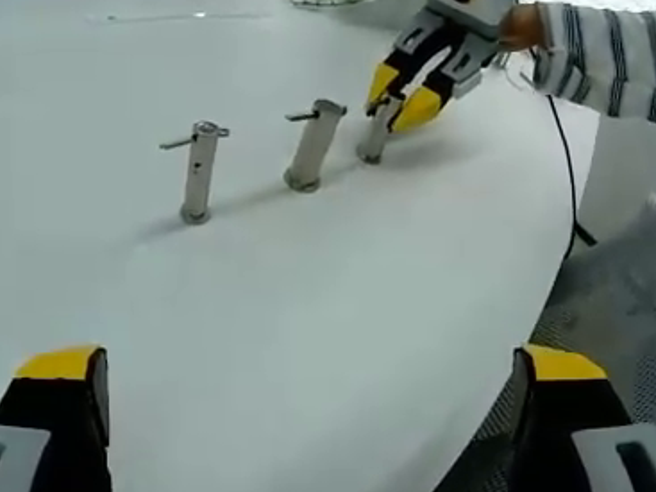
<question>Which has the larger distance to the camera, the point at 11,346 or the point at 420,446? Answer in a sentence.</question>
<answer>The point at 420,446 is the farther one.</answer>
<question>For the log: distance between the point at 220,52 and the point at 420,446? Tell me briefly.</question>
<answer>Straight line: 43.2 cm.</answer>
<question>For this image, determine the depth of the point at 338,254. Tell me briefly.</question>
<answer>Close to 23.7 cm.</answer>
